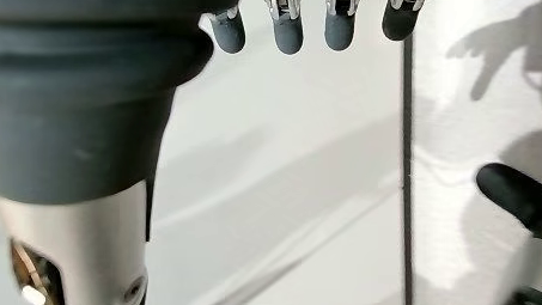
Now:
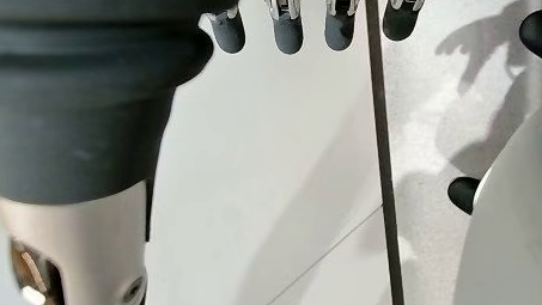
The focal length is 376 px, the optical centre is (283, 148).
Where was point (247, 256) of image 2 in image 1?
[262, 224]
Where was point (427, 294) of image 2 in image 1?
[439, 285]
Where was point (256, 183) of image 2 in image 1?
[278, 147]
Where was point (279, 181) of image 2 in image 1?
[301, 147]
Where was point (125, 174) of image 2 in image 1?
on the gripper
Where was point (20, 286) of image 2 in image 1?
on the gripper
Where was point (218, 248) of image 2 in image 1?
[233, 211]
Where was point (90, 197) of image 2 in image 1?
on the gripper
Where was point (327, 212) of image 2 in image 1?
[347, 187]
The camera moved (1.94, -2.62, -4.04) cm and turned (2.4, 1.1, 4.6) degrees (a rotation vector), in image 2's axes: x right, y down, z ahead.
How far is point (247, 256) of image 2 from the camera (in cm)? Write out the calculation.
In image 1: (262, 224)
Lens distortion: small
With the camera's turn undone = (262, 224) rotated by (-2.4, -1.1, -4.6) degrees = (261, 242)
Shift in x = 261 - 247 = 14 px
Pixels from centre = 261 - 283 = -22 px
Depth = (focal length * move right - pixels from centre * move ahead) / shift = (376 * 1.94 - (-22) * (-4.04)) / 14 = (729.44 - 88.88) / 14 = 640.56 / 14 = 45.8 cm
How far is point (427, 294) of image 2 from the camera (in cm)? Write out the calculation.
In image 1: (439, 285)
Lens distortion: small
With the camera's turn undone = (439, 285) rotated by (-2.4, -1.1, -4.6) degrees = (444, 289)
Shift in x = 444 - 427 = 17 px
Pixels from centre = 444 - 283 = 161 px
Depth = (focal length * move right - pixels from centre * move ahead) / shift = (376 * 1.94 - 161 * (-4.04)) / 17 = (729.44 - (-650.44)) / 17 = 1379.88 / 17 = 81.2 cm
